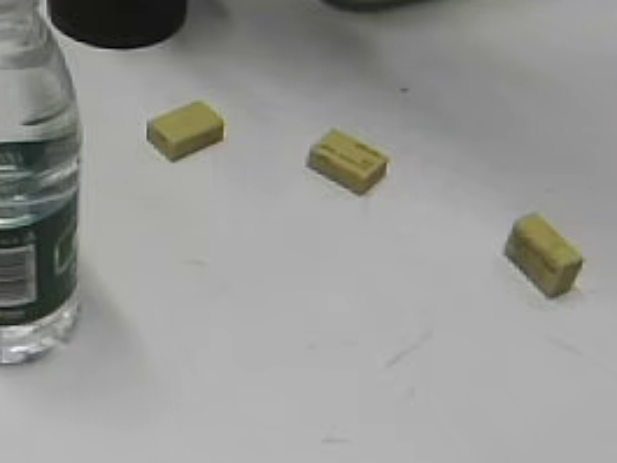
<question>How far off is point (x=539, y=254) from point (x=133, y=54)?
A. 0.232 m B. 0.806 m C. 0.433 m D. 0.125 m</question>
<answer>A</answer>
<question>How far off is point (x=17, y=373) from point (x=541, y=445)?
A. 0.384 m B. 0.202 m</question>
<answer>B</answer>
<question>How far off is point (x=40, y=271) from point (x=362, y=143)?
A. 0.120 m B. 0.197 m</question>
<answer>B</answer>
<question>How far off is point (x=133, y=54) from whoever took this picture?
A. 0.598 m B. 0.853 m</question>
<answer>A</answer>
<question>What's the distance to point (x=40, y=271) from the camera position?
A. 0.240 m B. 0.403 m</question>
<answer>B</answer>
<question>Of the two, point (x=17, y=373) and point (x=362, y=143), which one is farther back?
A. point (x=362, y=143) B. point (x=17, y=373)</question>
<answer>A</answer>
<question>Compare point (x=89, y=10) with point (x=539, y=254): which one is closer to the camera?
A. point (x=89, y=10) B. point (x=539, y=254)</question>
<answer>B</answer>
